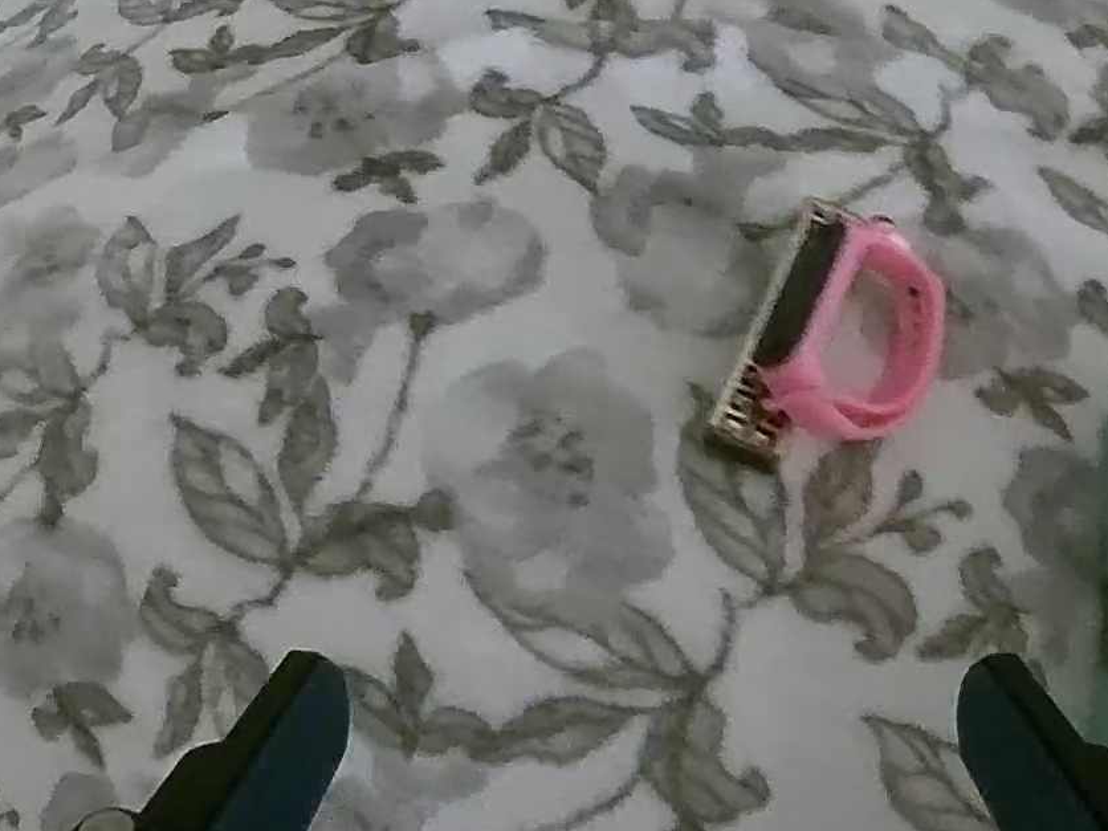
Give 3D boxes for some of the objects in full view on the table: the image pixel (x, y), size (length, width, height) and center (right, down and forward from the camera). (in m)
1. pink wristwatch: [778, 382]; [0.075, 0.049, 0.037]; [0.076, -0.019, 0.200] m

